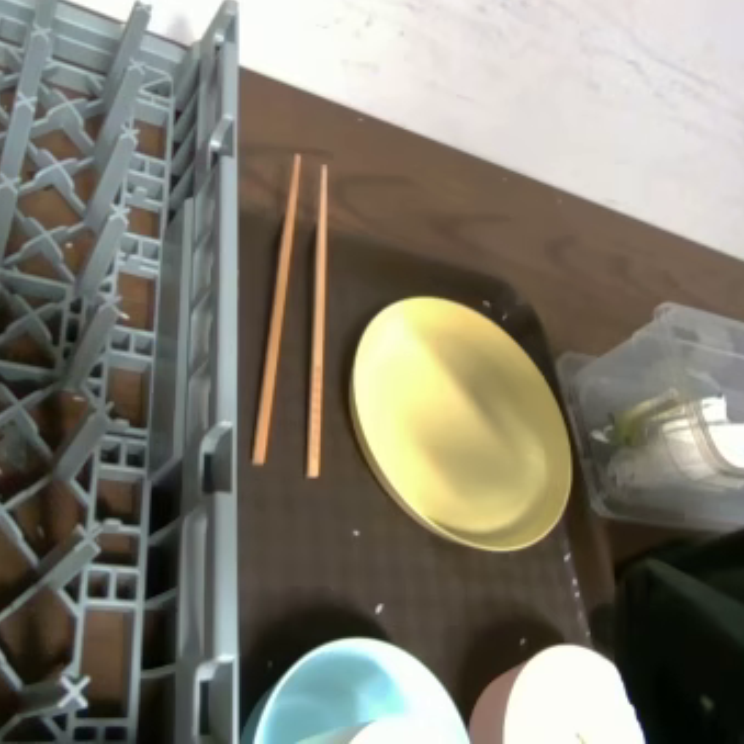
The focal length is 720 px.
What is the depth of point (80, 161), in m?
0.45
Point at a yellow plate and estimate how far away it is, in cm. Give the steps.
Pixel: (455, 413)
Endpoints: (393, 303), (523, 545)
Size in the image = √((523 − 393)² + (545 − 303)²) = 275 px
Physical size ≈ 18.4 cm
Distance = focal length × physical size ÷ size in the image = 720 × 18.4 ÷ 275 = 48.2 cm
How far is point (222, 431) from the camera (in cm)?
31.3
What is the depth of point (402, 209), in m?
0.59
